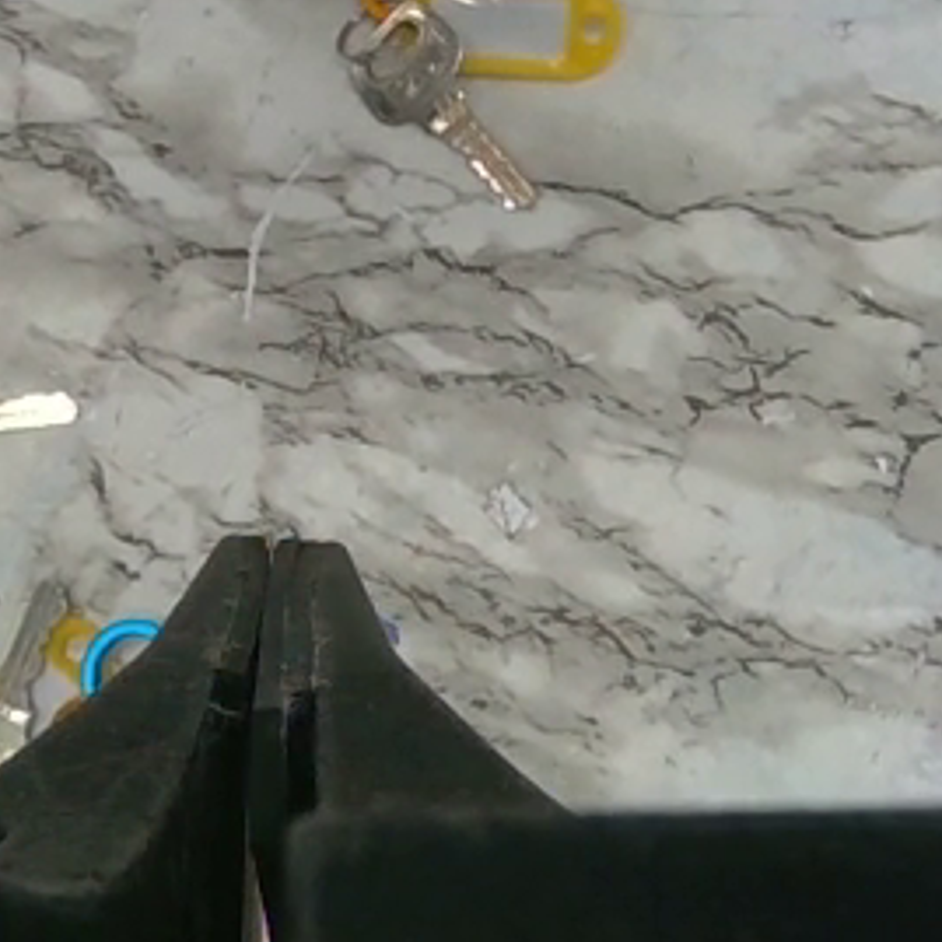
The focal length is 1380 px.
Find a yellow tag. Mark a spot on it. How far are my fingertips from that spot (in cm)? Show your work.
Where the fingertips would meet: pixel (276, 564), depth ≈ 14.9 cm
Yellow tag: pixel (523, 22), depth ≈ 30.3 cm
Forward = object depth - fingertip depth = 30.3 - 14.9 = 15.4 cm
Right of the fingertips ≈ 4.7 cm
Down from the fingertips ≈ -10.0 cm
Distance = √(forward² + right² + down²) = √(15.4² + 4.7² + (-10.0)²) = 19.0 cm
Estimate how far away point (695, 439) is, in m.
0.277
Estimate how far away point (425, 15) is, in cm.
30.5
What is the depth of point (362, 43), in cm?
31.5
